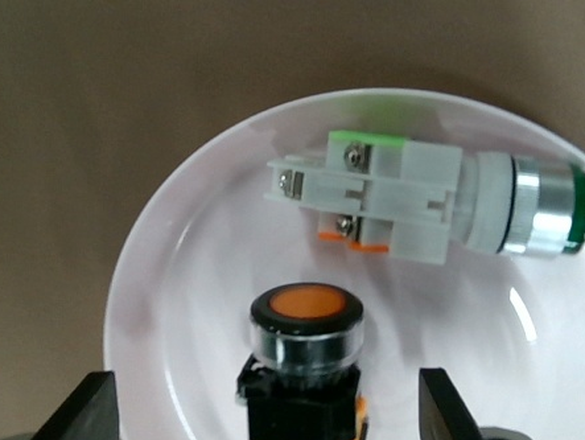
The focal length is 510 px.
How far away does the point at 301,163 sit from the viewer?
134mm

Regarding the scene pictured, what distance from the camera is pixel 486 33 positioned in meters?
0.15

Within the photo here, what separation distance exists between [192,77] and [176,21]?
19mm

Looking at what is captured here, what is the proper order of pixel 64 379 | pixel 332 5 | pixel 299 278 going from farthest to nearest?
pixel 64 379
pixel 299 278
pixel 332 5

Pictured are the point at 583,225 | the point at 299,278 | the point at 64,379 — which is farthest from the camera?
the point at 64,379

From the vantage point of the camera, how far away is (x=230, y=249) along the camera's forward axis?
17.7 cm

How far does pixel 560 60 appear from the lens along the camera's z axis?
0.14 meters

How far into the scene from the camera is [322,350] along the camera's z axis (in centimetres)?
14.8

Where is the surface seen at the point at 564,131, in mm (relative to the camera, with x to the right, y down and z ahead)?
(81, -26, 148)

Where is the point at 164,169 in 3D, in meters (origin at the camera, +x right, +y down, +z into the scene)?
(-0.045, -0.018, 0.181)

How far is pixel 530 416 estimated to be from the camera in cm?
16.6

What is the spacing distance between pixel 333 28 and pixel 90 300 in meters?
0.14

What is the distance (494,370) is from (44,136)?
17.8 centimetres

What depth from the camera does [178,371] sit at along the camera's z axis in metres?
0.19

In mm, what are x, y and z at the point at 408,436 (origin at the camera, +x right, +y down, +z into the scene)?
(40, 74, 178)

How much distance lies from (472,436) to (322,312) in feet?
0.18

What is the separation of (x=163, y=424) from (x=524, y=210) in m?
0.15

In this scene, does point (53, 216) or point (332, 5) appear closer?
point (332, 5)

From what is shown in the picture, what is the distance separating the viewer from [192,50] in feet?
0.56

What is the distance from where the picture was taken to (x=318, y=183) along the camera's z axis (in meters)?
0.13

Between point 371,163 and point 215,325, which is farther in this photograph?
point 215,325

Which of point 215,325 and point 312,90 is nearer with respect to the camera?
point 312,90

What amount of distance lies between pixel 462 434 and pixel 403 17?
4.54 inches
